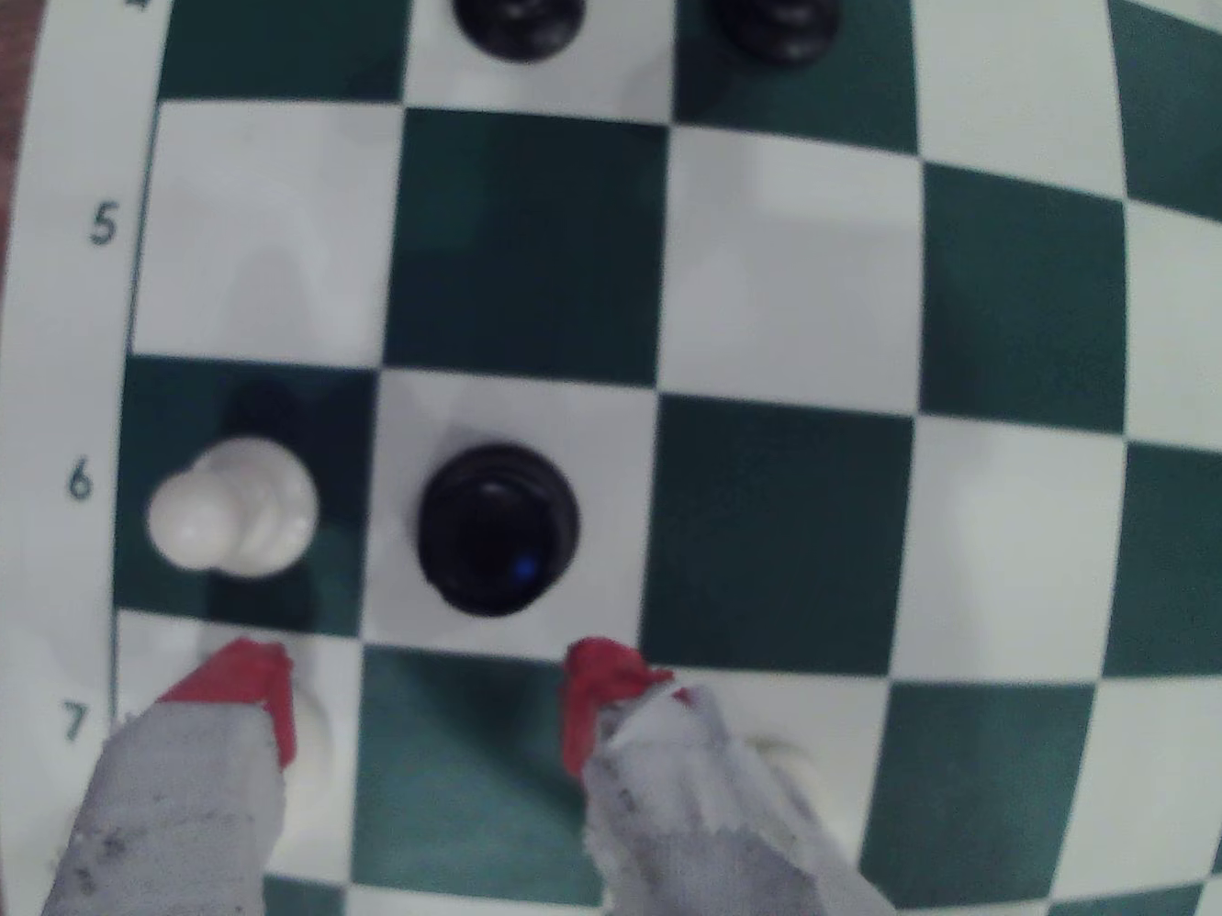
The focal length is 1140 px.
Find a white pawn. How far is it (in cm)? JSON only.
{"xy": [236, 508], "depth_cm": 12.5}
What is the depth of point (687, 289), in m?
0.15
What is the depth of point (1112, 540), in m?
0.14
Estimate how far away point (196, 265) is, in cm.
15.2
